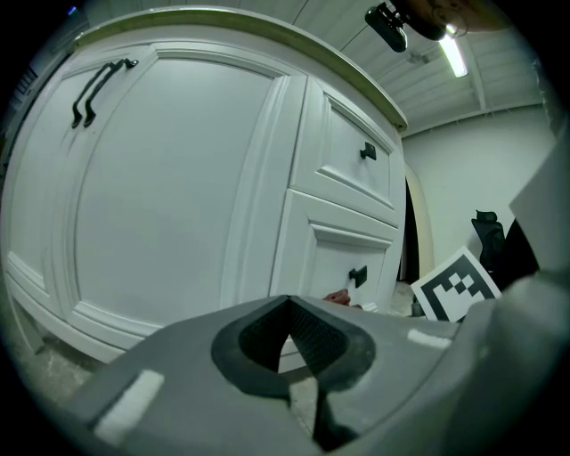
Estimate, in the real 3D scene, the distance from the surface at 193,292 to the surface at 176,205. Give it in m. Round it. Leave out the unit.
0.09
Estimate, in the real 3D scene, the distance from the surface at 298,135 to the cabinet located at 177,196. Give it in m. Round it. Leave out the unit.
0.16
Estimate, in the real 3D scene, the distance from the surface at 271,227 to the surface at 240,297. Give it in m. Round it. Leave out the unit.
0.08
